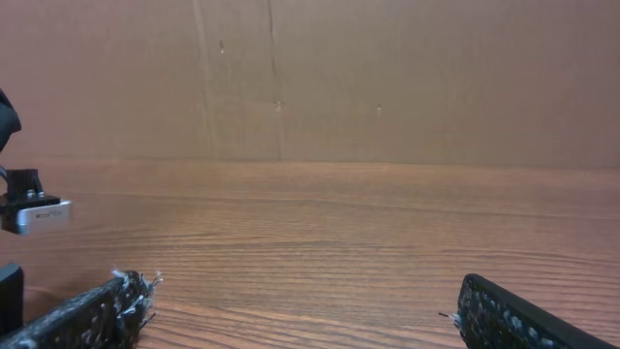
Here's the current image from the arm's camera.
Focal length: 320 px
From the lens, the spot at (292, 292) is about 333 mm away.
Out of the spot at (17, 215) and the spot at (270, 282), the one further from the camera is the spot at (270, 282).
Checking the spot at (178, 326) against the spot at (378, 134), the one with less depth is the spot at (178, 326).
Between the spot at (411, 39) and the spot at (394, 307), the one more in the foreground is the spot at (394, 307).
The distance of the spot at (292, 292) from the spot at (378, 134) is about 367 mm.
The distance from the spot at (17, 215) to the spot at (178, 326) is 170 mm.
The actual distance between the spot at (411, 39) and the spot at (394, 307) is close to 426 mm.
